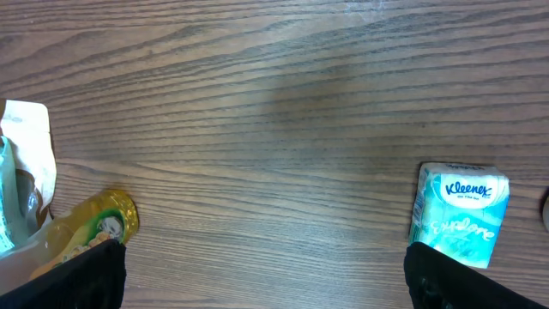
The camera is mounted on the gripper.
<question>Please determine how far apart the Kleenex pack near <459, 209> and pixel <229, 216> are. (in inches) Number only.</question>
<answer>7.5</answer>
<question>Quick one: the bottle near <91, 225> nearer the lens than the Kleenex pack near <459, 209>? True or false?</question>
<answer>False</answer>
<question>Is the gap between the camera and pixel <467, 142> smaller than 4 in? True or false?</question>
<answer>False</answer>
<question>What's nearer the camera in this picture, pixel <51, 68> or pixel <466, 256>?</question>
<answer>pixel <466, 256></answer>
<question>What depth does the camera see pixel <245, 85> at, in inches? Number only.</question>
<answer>8.8</answer>
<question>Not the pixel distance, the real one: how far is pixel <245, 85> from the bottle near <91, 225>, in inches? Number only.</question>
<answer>7.1</answer>
